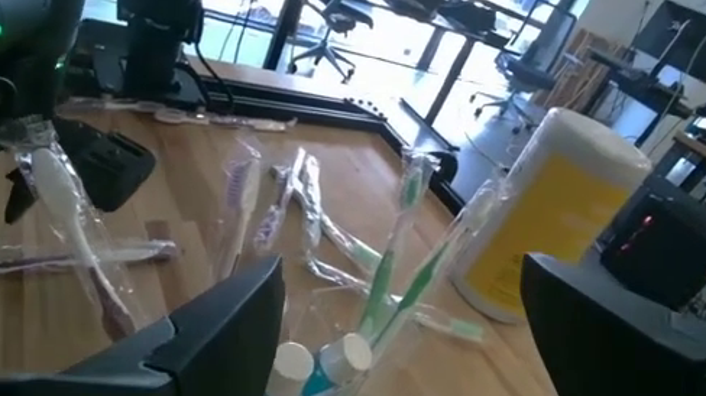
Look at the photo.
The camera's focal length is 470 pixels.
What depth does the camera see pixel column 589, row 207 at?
~42.2 cm.
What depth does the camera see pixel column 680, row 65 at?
~293.0 cm.
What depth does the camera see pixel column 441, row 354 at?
~42.4 cm.
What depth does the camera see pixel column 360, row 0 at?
~228.9 cm.
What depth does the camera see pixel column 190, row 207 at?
~45.6 cm.
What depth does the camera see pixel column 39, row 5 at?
~21.1 cm.
